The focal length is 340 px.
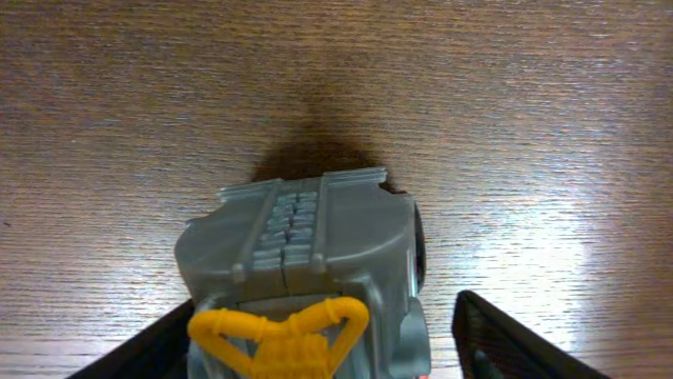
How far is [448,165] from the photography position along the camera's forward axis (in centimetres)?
12.0

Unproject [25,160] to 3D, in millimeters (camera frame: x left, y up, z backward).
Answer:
(111, 11, -120)

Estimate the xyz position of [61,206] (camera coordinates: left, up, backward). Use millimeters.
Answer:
(103, -6, -126)

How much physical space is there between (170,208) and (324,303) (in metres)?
0.094

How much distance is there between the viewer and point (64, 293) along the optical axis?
140mm

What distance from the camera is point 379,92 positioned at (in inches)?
4.39

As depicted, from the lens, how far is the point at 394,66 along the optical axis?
10.9 cm

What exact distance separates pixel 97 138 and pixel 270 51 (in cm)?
6.8

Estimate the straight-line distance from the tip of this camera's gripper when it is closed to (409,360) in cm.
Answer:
3.2

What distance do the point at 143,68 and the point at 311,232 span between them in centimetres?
8.5

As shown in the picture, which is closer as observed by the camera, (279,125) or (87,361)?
(279,125)

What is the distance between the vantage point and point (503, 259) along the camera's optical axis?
13.3 centimetres

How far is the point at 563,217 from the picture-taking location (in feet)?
0.416

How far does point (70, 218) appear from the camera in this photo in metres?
0.128

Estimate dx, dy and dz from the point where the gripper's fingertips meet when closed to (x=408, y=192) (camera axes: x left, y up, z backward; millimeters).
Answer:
(-27, 33, -28)

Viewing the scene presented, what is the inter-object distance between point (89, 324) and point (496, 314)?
16.1 cm

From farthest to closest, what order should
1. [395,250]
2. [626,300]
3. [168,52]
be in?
[626,300], [168,52], [395,250]

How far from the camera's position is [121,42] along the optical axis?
0.349ft

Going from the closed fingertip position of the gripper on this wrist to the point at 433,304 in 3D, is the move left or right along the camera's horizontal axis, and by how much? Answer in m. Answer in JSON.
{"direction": "right", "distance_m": 0.041}

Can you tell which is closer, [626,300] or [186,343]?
[186,343]

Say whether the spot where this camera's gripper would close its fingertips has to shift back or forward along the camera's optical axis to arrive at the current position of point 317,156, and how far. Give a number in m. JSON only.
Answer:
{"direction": "forward", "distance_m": 0.024}

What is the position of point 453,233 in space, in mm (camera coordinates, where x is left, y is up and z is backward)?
(-44, -16, -129)

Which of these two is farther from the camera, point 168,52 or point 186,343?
point 168,52

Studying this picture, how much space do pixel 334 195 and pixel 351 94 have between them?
0.145 feet

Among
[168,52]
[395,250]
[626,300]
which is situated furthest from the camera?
[626,300]

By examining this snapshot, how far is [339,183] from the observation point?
0.089 m
